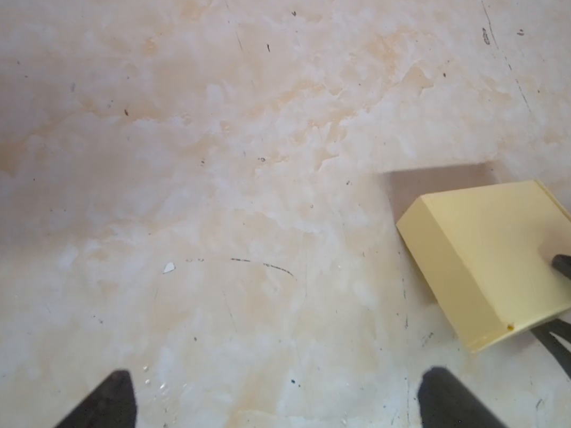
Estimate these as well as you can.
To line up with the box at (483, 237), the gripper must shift right.
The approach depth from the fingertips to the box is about 0.169 m.
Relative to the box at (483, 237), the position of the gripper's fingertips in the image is lower.
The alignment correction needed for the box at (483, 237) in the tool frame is 0.160 m to the right and 0.071 m down.
